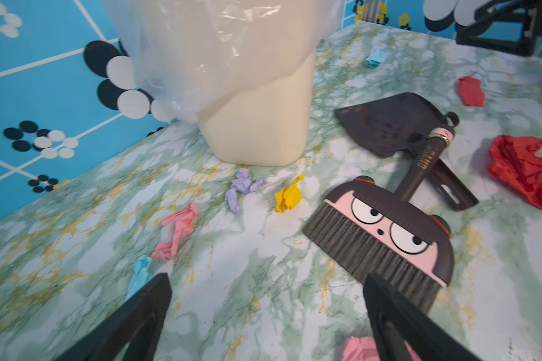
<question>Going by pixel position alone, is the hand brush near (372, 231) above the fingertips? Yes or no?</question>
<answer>Yes.</answer>
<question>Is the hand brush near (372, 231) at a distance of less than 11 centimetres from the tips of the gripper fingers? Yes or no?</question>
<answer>No.</answer>
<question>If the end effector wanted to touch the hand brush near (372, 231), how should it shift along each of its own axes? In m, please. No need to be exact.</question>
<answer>right: 0.14 / down: 0.10 / forward: 0.13</answer>
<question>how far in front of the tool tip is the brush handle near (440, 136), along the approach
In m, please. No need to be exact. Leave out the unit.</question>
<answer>0.22</answer>
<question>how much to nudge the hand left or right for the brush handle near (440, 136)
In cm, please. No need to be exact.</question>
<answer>right: 26</answer>
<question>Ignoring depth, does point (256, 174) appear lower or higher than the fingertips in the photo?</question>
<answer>Higher.</answer>
